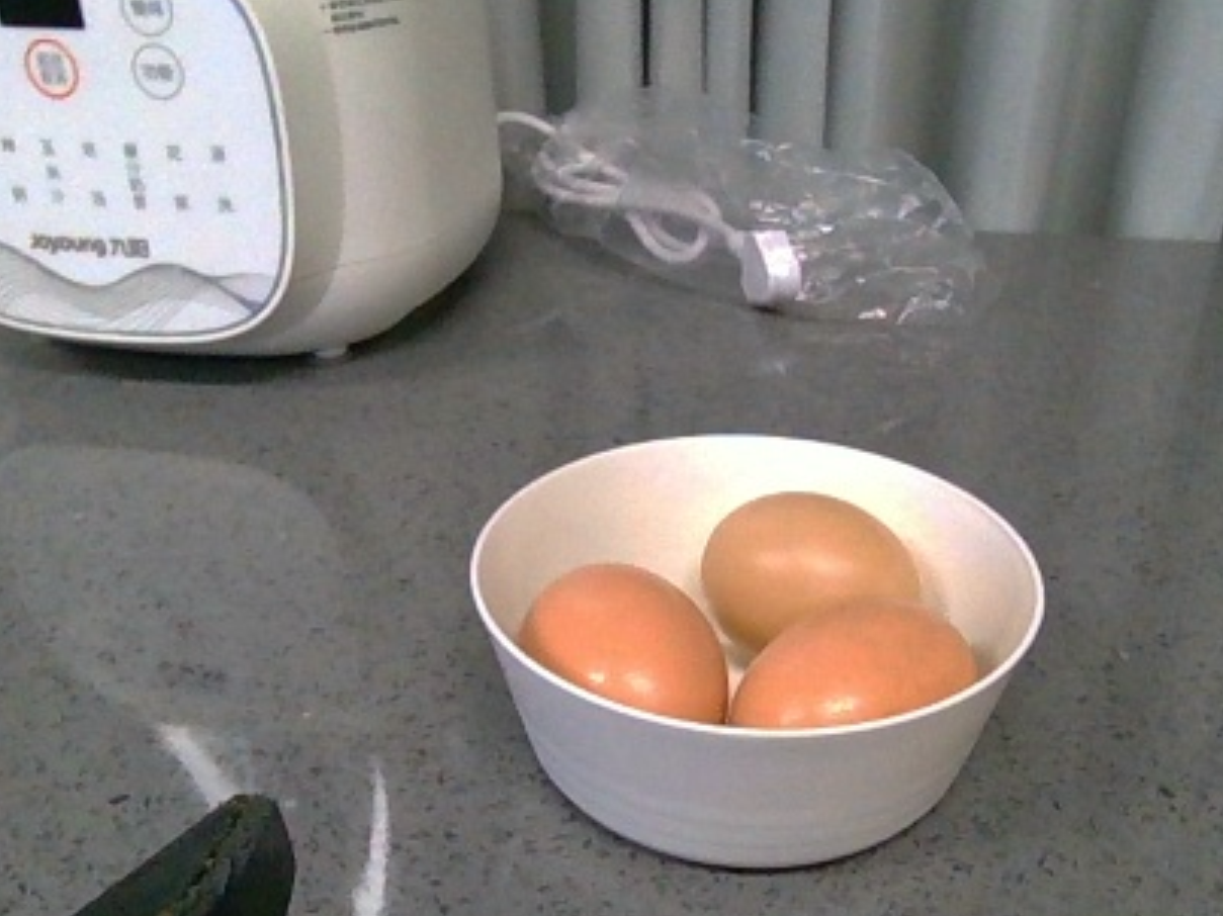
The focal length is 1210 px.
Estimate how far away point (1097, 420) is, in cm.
43.5
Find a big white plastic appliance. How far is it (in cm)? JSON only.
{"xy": [177, 56], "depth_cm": 37.2}
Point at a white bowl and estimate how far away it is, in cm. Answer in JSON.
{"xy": [708, 793], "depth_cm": 21.7}
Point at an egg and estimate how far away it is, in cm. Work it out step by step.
Location: (608, 626)
Edge pixels: (535, 603), (728, 668)
Span in the image = sqrt((728 - 535)^2 + (668 - 603)^2) = 204 px
True span ≈ 4.2 cm
Depth = focal length * true span / span in the image = 1210 * 4.2 / 204 = 24.9 cm
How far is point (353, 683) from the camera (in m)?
0.29
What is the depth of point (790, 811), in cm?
22.0
